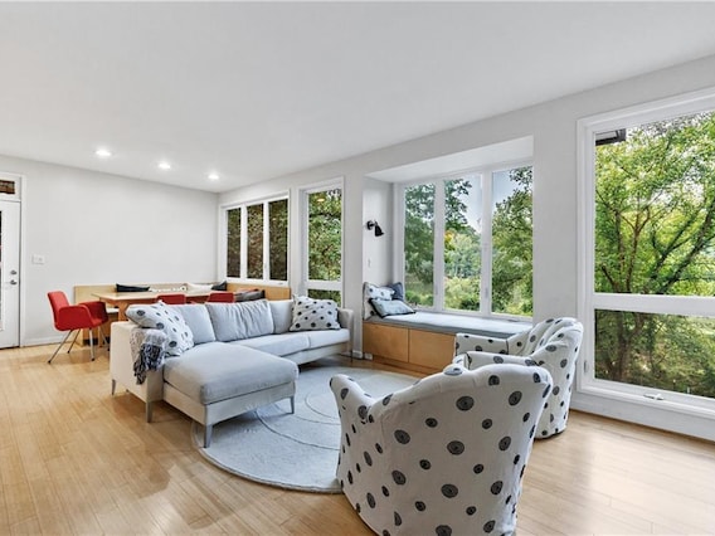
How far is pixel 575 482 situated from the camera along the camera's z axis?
82.5 inches

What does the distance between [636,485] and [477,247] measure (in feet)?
9.36

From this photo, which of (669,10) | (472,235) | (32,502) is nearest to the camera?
(32,502)

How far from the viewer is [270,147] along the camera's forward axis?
14.8 feet

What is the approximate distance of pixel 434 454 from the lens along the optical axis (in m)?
1.44

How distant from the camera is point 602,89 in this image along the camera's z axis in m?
3.07

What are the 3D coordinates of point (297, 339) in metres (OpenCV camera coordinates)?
(-0.64, 0.75, 3.87)

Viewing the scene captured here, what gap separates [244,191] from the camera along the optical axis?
669cm

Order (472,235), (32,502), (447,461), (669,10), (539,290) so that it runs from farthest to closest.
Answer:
(472,235), (539,290), (669,10), (32,502), (447,461)

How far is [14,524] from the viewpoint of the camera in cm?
161

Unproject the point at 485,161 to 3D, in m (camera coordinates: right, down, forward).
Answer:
(1.45, -1.21, 4.29)

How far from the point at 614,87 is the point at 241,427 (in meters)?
3.88

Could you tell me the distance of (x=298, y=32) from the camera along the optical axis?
2259mm

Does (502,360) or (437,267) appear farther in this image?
(437,267)

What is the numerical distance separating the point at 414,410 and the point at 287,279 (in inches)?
186

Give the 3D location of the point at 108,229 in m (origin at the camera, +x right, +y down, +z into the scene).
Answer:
(-4.02, -0.62, 5.79)

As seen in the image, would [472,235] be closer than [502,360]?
No

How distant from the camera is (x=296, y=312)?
14.3 feet

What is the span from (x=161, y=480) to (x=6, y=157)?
17.5 feet

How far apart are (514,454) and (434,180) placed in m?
4.01

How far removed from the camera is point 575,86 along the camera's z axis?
10.0ft

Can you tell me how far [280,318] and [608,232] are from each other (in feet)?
10.9
